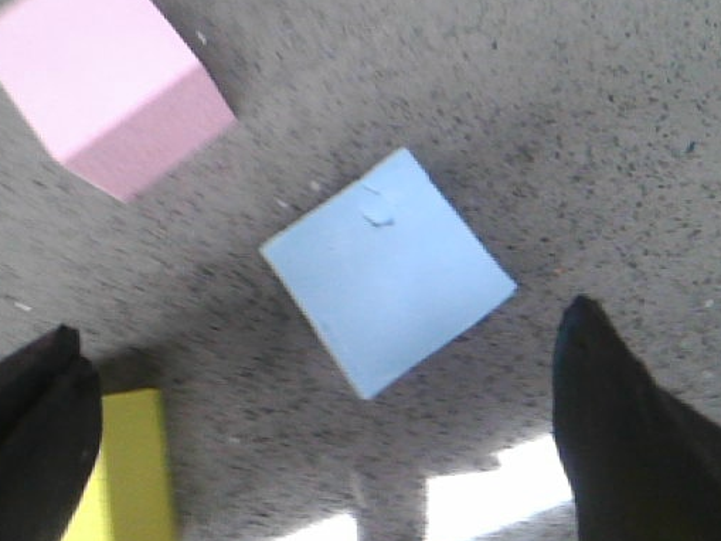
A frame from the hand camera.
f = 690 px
<question>Find the real distance, not the image one, between the surface at 281,497 and the surface at 332,315. Measure in cm. Tell me briefly.</question>
<answer>Roughly 9.1 cm.</answer>
<question>Estimate the true distance between the surface at 534,48 and the surface at 527,511. Measure in cm. Tell me briefly.</question>
<answer>Close to 18.7 cm.</answer>
<question>Please compute the straight-line distance between the surface at 361,391 and the surface at 436,176. Measure in cm. Tell me briefly.</question>
<answer>Estimated: 10.9 cm.</answer>
<question>What's the range from the camera to the surface at 361,391? Measure in cm. Tell me briefly.</question>
<answer>21.9 cm from the camera.</answer>
